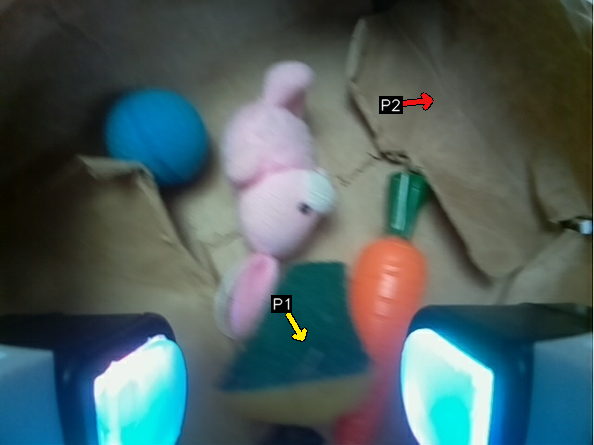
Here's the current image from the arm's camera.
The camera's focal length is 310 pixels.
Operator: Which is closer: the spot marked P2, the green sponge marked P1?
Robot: The green sponge marked P1.
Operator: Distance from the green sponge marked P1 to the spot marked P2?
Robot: 13.7 centimetres.
